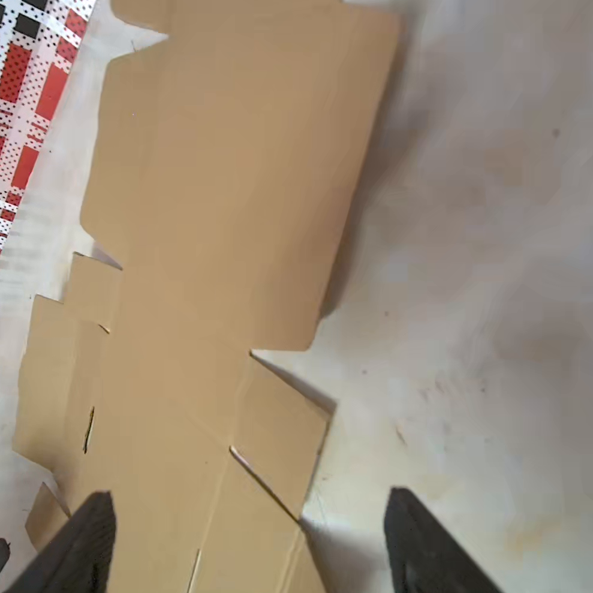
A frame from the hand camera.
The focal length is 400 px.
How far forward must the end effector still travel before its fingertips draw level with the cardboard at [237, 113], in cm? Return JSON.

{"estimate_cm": 17.2}

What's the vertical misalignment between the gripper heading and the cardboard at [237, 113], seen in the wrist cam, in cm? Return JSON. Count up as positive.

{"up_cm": 6.9}

